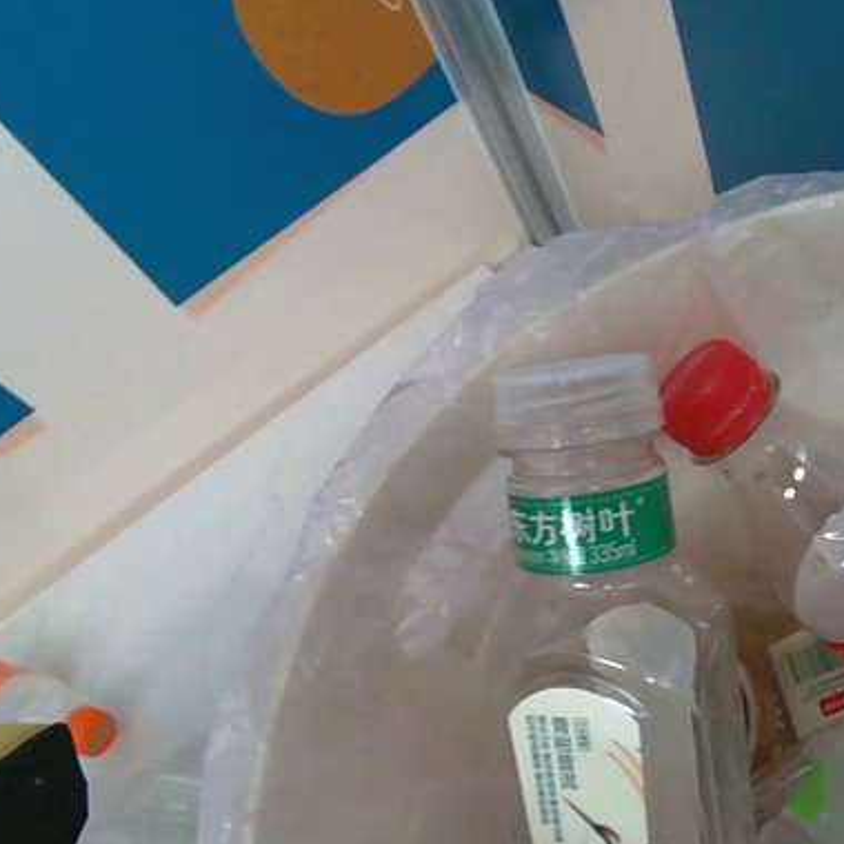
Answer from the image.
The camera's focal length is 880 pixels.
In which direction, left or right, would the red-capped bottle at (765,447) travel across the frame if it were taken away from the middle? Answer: right
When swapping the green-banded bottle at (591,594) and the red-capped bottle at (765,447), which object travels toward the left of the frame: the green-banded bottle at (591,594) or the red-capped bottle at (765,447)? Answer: the red-capped bottle
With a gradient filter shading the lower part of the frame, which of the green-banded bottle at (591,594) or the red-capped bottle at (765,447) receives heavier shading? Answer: the green-banded bottle
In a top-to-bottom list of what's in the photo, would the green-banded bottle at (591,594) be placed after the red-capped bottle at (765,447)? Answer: yes
